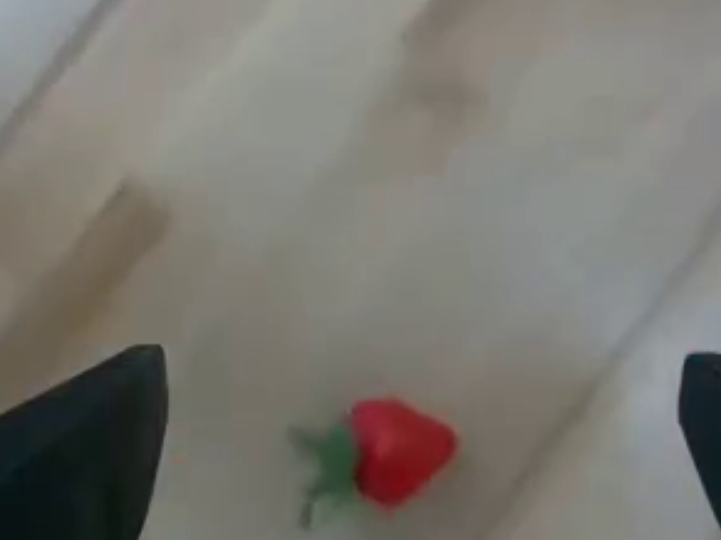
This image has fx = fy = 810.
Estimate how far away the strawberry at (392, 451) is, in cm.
24.7
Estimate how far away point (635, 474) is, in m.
0.245
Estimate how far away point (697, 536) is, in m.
0.240
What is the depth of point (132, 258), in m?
0.272
